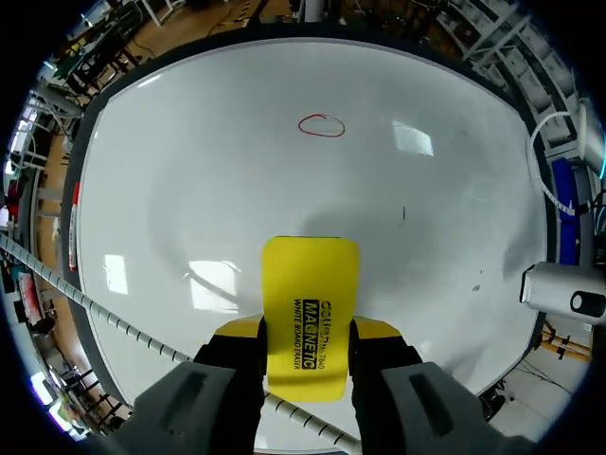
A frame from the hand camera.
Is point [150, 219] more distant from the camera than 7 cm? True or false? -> true
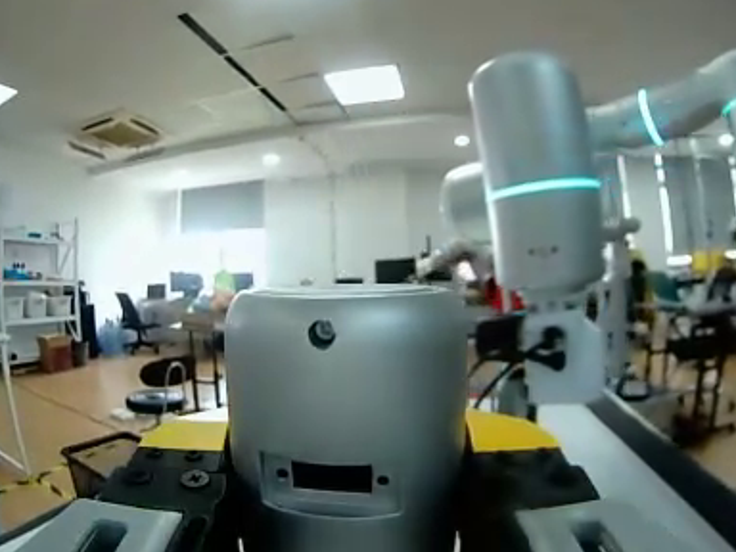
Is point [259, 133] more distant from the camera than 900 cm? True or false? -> false
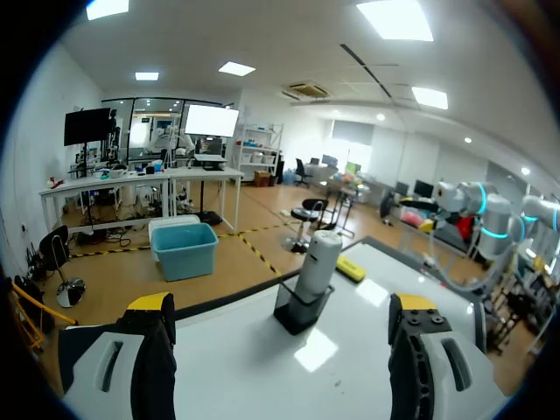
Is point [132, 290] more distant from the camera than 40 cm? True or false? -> true
